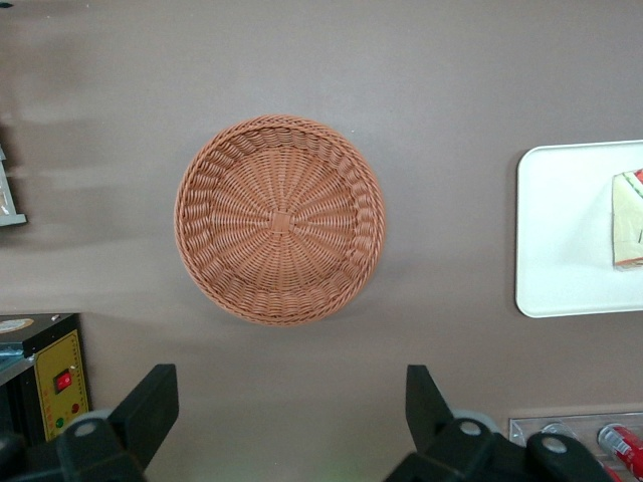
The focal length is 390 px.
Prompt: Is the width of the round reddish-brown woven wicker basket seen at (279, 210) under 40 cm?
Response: Yes

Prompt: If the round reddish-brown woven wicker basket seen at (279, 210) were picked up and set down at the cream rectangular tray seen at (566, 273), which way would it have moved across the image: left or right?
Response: Right

